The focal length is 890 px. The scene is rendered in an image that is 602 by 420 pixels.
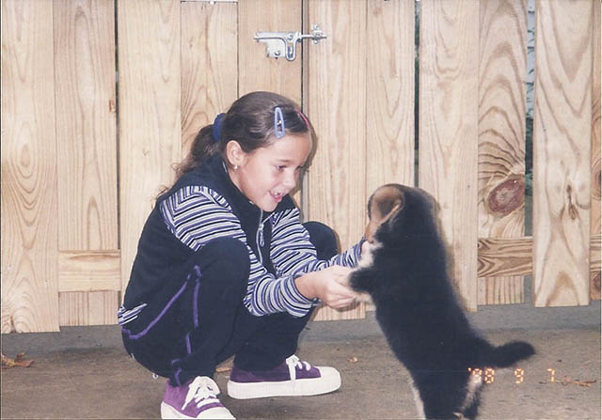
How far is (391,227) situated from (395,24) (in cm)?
126

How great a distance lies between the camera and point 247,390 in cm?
314

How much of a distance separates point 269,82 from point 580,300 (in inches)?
65.9

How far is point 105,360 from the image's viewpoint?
3.55 meters

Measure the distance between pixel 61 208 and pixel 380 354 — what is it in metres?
1.42

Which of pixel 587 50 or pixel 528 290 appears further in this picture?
pixel 528 290

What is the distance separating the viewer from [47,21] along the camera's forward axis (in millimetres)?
3459

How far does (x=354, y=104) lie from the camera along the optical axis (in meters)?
3.66

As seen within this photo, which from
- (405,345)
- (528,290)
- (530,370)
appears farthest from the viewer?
(528,290)

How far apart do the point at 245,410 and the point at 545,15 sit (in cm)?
207

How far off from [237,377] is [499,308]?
1656mm

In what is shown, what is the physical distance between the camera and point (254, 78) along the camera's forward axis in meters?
3.61

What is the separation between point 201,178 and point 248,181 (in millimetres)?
161

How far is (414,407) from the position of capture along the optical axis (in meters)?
2.97

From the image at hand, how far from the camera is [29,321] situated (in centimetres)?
360

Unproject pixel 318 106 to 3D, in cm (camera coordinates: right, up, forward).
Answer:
(7, 42, 364)

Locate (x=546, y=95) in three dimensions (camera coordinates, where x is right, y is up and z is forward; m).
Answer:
(1.05, 0.49, 3.79)

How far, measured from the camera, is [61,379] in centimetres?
330

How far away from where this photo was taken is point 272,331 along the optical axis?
3.19 metres

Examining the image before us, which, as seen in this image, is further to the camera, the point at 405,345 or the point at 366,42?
the point at 366,42

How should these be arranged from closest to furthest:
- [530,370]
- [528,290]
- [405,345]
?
[405,345] < [530,370] < [528,290]

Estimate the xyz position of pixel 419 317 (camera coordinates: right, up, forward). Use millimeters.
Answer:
(366, -330, 2730)

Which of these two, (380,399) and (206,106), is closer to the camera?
(380,399)
